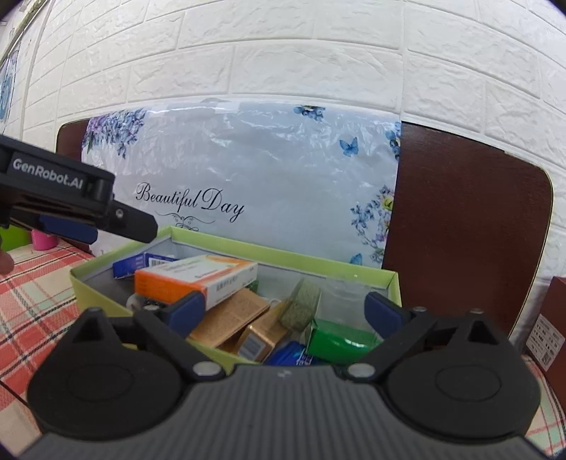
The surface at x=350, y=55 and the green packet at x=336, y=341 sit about 28.0 centimetres from each other.
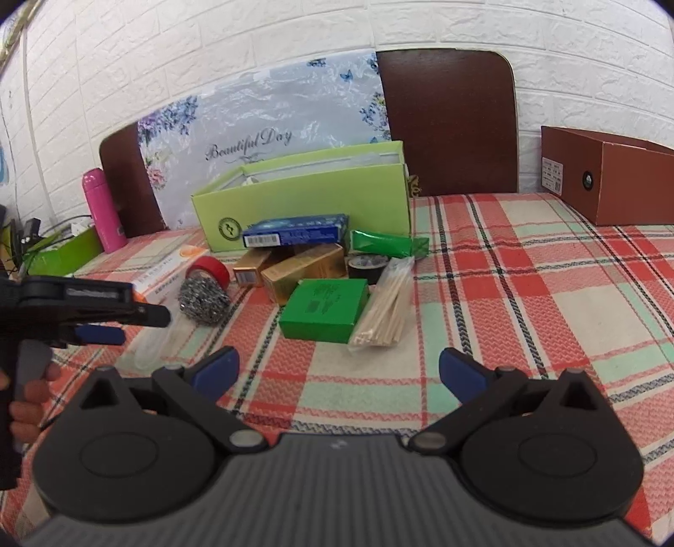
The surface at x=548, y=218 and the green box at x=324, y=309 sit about 31.4 centimetres from each other.
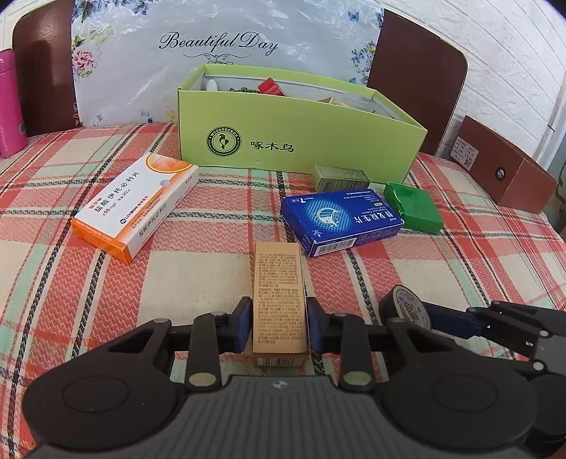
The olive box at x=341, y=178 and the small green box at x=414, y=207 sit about 9.0 centimetres from each other.
